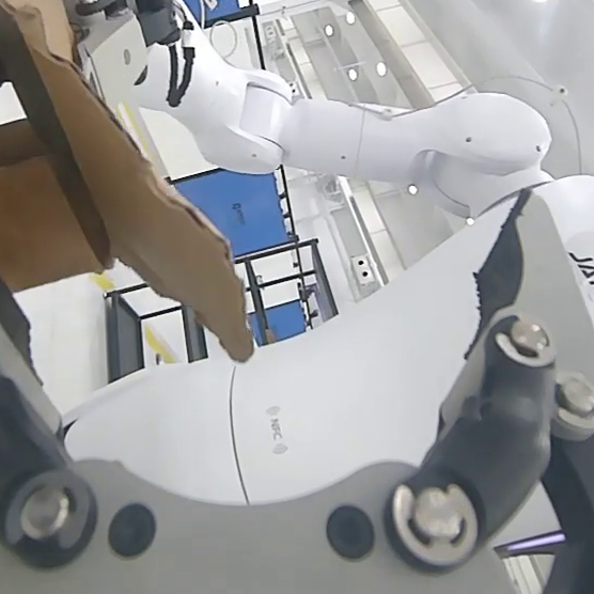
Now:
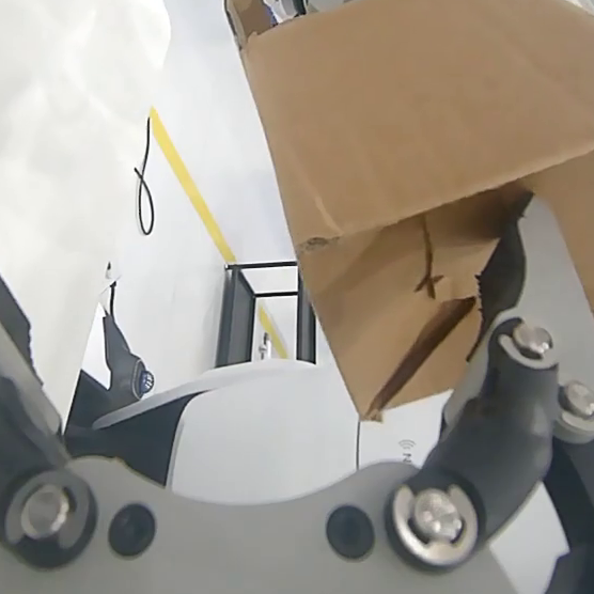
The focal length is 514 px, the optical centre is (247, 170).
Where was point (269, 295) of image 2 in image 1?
[154, 315]
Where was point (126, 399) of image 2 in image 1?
hidden
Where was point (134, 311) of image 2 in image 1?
hidden
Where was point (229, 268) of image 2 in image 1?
[108, 296]
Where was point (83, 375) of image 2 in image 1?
out of view
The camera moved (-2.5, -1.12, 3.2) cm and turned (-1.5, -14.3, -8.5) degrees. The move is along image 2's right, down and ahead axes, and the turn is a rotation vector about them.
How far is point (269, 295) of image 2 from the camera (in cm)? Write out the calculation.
Match in image 1: (154, 315)
Lens distortion: small
Without the rotation = (154, 315) rotated by (1.5, 14.3, 8.5) degrees = (264, 293)
Parallax in x = 264 − 269 = -5 px, too small to triangulate
Depth ≈ 283.0 cm
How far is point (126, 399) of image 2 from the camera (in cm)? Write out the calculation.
Match in image 1: hidden, so can't triangulate
Depth ≈ 86.2 cm
